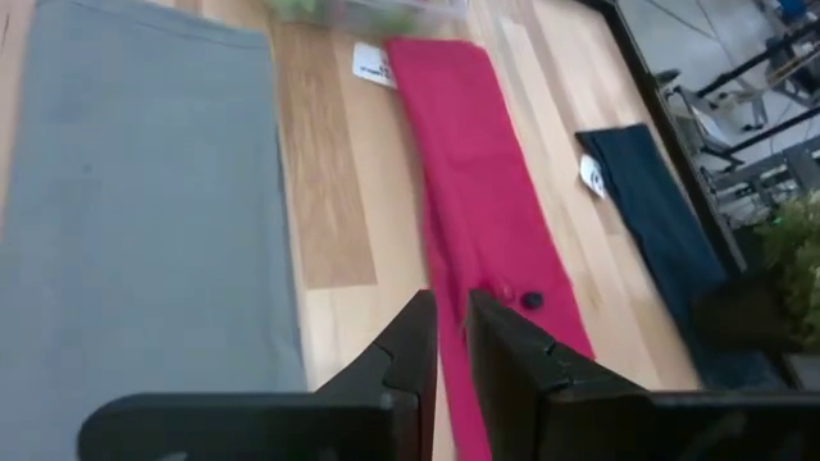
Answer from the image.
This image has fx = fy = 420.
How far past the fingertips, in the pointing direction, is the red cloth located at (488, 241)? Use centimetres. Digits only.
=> 19.4
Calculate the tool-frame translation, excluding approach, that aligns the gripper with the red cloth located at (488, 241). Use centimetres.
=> right by 4.7, down by 6.0
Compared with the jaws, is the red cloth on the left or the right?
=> right
